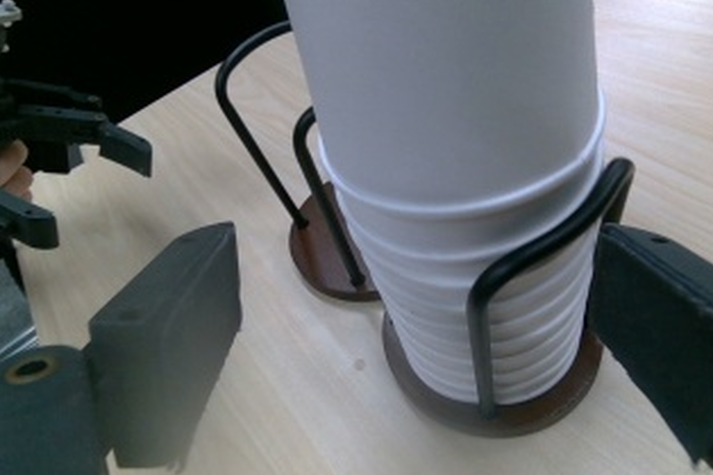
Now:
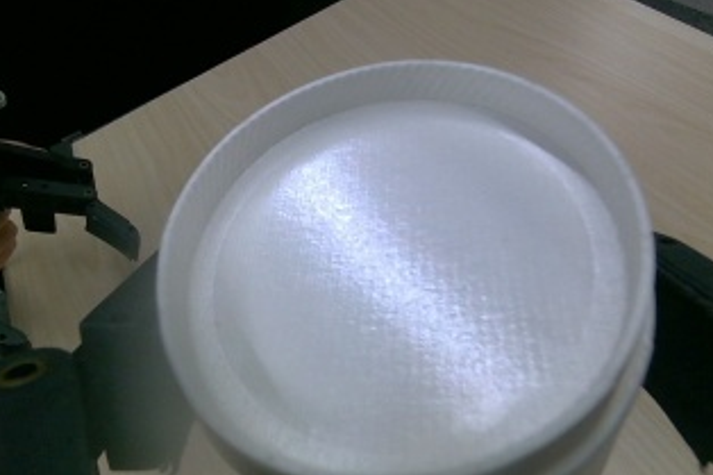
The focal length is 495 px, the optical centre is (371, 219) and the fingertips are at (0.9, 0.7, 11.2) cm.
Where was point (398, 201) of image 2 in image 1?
out of view
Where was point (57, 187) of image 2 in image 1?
[70, 113]
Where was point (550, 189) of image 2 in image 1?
out of view
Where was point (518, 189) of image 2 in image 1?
out of view
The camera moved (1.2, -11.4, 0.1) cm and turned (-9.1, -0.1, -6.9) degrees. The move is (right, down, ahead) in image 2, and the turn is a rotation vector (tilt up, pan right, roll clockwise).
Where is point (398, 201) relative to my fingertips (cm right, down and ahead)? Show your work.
In image 1: out of view, so can't triangulate
Depth ≈ 8.2 cm
Right of the camera = (x − centre x) × depth / focal length = (398 − 371) × 8.2 / 495 = 0.4 cm
Down from the camera = (y − centre y) × depth / focal length = (201 − 219) × 8.2 / 495 = -0.3 cm
From the fingertips = (right, down, depth) − fingertips = (0.4, -0.3, 8.2) − (0.9, 0.7, 11.2) = (-0.5, -1.0, -3.0) cm
Would closing now pinch that exact spot? no
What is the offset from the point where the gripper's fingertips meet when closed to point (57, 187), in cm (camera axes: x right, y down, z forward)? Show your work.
In image 1: (70, 113)
Lens distortion: small
With the camera's turn undone = (70, 113) rotated by (9.1, 0.1, 6.9) degrees = (75, -11)
Parallax in y = -11 − 187 = -198 px
Pixels from centre = -11 − 219 = -230 px
Depth = (focal length × move down − pixels from centre × move ahead) / parallax = (495 × (-11.4) − (-230) × 0.1) / (-198) = (-5643 − (-23)) / (-198) = -5620 / (-198) = 28.4 cm
Right of the camera = (x − centre x) × depth / focal length = (57 − 371) × 28.4 / 495 = -18.0 cm
Down from the camera = (y − centre y) × depth / focal length = (187 − 219) × 28.4 / 495 = -1.8 cm
From the fingertips = (right, down, depth) − fingertips = (-18.0, -1.8, 28.4) − (0.9, 0.7, 11.2) = (-18.9, -2.5, 17.2) cm
Would closing now pinch that exact spot? no
